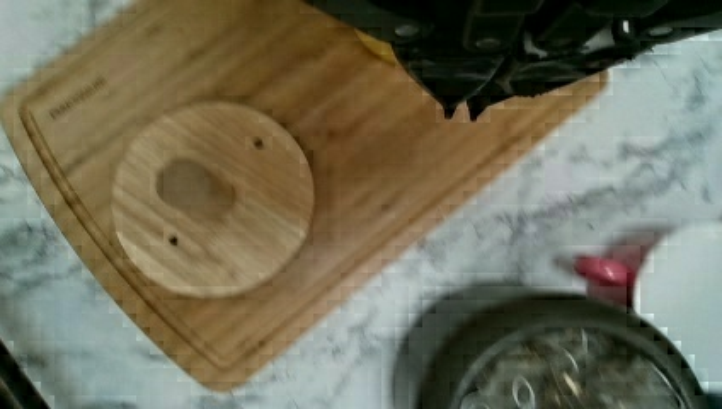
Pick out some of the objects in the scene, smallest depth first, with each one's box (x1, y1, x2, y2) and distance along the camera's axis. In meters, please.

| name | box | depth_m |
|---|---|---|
| dark round pot | [393, 285, 708, 409] | 0.286 |
| round wooden lid | [112, 102, 313, 298] | 0.338 |
| white mug with red handle | [576, 223, 722, 394] | 0.343 |
| yellow object | [356, 31, 398, 65] | 0.402 |
| wooden cutting board | [3, 0, 605, 390] | 0.410 |

